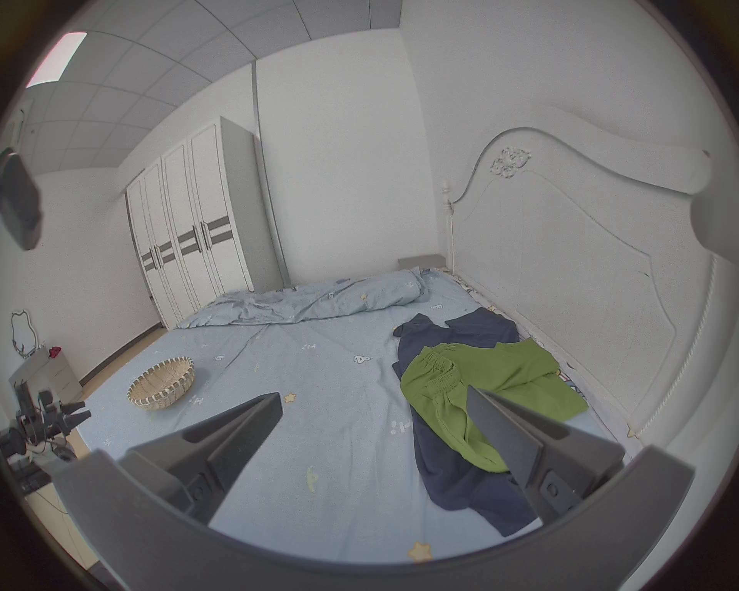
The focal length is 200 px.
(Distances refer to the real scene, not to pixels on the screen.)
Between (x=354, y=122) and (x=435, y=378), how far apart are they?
6.704 feet

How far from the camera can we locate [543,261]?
44.8cm

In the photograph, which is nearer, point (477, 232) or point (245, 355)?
point (245, 355)

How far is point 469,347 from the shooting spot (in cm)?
50.4

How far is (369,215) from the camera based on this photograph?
175.5cm

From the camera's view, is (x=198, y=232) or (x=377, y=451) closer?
(x=377, y=451)

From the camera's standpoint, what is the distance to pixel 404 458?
0.297 m

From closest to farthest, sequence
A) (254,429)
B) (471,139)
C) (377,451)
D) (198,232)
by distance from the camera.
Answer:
1. (254,429)
2. (377,451)
3. (471,139)
4. (198,232)

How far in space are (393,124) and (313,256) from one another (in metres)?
1.446

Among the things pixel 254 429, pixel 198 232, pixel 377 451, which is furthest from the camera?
pixel 198 232

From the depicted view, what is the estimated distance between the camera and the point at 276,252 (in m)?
1.899

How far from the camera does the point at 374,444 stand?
33.4cm

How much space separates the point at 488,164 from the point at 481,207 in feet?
0.618

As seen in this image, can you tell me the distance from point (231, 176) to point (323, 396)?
171.5cm

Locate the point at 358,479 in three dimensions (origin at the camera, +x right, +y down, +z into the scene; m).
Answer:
(-0.016, 0.320, 0.272)

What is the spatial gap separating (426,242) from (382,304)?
1.165 meters

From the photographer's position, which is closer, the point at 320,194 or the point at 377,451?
the point at 377,451

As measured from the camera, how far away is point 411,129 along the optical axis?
1.439 meters

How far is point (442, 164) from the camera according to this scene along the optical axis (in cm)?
117.6

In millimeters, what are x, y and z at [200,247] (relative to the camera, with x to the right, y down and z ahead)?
(-1448, -416, 1382)

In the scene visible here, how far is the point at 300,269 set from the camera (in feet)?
6.490

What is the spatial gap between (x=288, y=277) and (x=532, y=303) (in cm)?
200.7

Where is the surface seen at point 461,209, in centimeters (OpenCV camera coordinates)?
(50.2, -46.6, 96.3)
